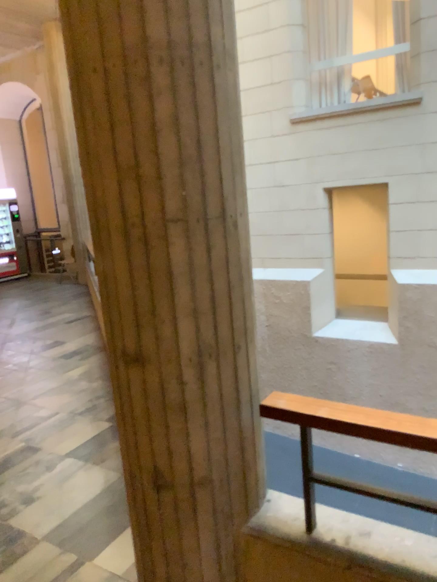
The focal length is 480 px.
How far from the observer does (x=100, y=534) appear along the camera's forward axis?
2.33 m

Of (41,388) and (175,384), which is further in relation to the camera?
(41,388)

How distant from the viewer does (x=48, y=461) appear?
3.04 metres

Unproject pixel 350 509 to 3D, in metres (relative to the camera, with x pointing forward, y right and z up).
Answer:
(1.68, 0.47, -0.79)

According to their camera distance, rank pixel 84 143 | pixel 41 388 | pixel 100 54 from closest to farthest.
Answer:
pixel 100 54 < pixel 84 143 < pixel 41 388

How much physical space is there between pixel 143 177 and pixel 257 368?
2.54 feet

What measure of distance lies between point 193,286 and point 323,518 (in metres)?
0.92

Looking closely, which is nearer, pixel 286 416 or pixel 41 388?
pixel 286 416

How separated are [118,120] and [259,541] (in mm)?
1436

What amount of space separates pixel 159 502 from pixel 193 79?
135 centimetres

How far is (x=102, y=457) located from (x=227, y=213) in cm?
216

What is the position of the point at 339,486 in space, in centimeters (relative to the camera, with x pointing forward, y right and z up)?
(153, 39, -65)

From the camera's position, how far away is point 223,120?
1.43m

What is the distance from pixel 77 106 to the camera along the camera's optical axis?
1.44 m

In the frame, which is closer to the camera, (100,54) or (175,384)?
(100,54)

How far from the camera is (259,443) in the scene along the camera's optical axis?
1721mm

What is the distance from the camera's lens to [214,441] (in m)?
1.55

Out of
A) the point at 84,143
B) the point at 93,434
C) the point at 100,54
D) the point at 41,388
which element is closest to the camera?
the point at 100,54

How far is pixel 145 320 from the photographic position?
1467mm

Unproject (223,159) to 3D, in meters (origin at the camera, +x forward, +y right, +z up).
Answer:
(1.44, 0.02, 0.38)

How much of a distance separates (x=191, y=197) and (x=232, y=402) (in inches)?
26.6

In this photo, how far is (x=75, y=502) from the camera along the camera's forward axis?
8.48 feet

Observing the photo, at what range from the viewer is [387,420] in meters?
1.38
